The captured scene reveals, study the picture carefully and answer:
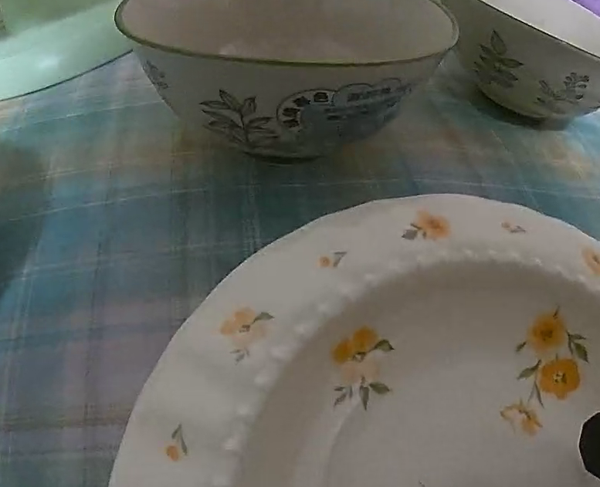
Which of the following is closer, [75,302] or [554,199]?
[75,302]

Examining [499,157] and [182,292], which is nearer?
[182,292]

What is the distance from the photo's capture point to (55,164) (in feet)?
0.645

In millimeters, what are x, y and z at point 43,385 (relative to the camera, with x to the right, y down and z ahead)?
(-80, 40, 128)

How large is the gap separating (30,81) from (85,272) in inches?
6.45

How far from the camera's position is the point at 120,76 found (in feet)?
0.817

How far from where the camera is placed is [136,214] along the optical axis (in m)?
0.176

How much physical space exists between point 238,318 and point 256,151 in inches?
3.13

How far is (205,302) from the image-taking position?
0.376ft

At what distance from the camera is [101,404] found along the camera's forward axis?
0.412 ft

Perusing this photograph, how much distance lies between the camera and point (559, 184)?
0.707ft

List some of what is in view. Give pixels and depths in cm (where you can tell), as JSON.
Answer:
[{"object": "large bowl", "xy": [285, 51]}, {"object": "yellow-flowered plate", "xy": [392, 423], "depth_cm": 11.9}]

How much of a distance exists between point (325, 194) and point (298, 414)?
101 millimetres

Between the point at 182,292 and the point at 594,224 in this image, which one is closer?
the point at 182,292

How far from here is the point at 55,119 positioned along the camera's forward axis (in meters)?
0.222

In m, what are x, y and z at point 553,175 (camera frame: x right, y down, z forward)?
(0.128, -0.042, 0.219)

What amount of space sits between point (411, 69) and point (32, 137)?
0.595 ft

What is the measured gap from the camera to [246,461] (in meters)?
0.094
